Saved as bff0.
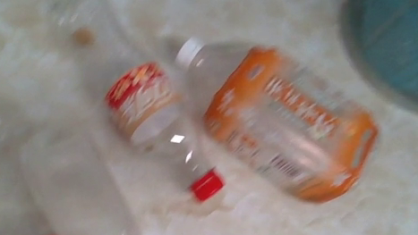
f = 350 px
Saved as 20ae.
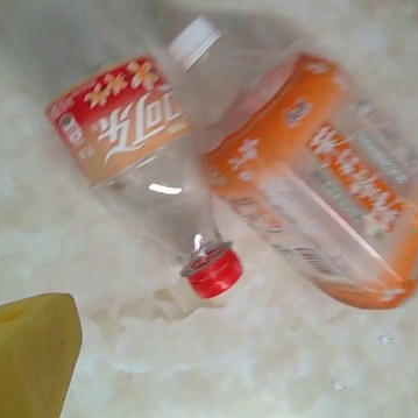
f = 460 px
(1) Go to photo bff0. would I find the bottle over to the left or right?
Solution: right
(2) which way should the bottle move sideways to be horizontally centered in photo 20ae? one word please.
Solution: right
